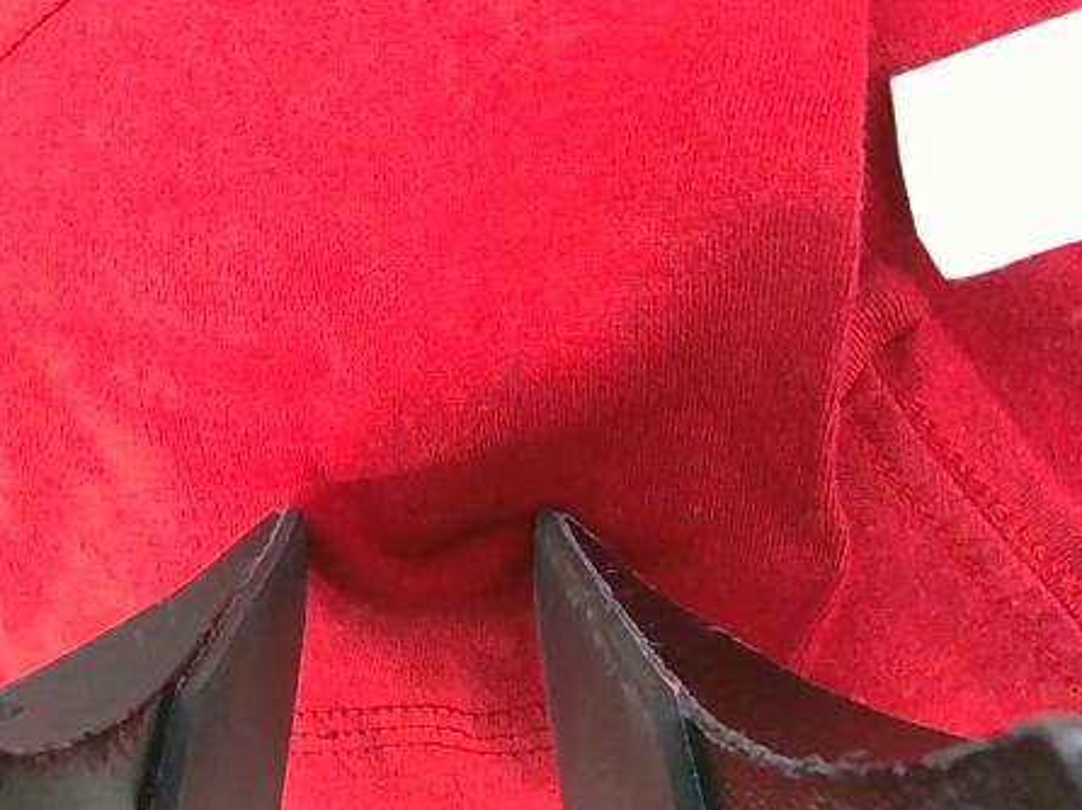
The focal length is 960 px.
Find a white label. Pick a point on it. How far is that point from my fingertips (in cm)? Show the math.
Where the fingertips would meet: pixel (418, 537), depth ≈ 14.9 cm
White label: pixel (1015, 137), depth ≈ 11.8 cm
Forward = object depth - fingertip depth = 11.8 - 14.9 = -3.1 cm
Right of the fingertips ≈ 7.5 cm
Down from the fingertips ≈ -5.4 cm
Distance = √(forward² + right² + down²) = √((-3.1)² + 7.5² + (-5.4)²) = 9.7 cm
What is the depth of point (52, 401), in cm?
16.1
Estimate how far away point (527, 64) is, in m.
0.130
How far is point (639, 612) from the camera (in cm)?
10.1
